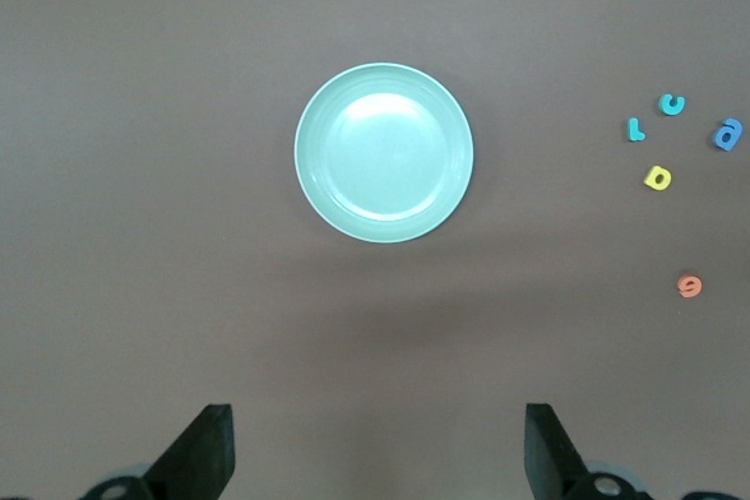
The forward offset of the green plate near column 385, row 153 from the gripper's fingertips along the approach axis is 40.9 centimeters.
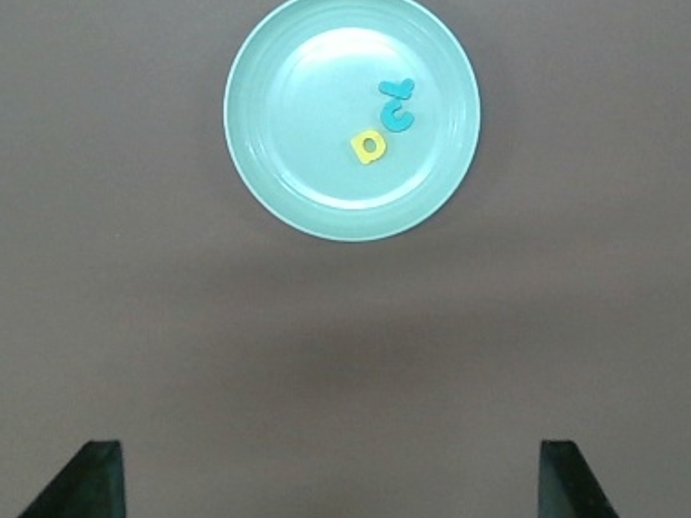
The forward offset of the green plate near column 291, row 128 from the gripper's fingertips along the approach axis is 40.6 centimeters.
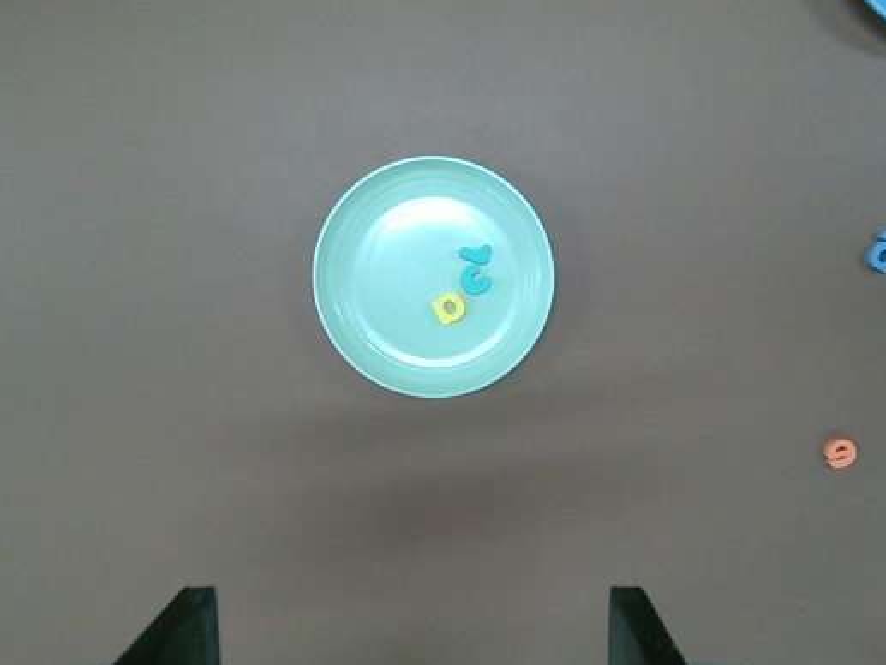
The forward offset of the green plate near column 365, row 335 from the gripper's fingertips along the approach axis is 40.6 centimeters.
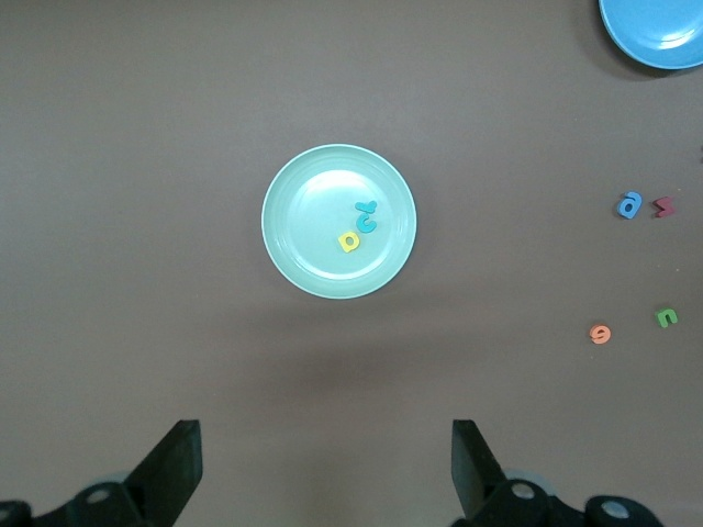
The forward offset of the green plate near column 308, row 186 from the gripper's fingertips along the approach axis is 40.3 centimeters.
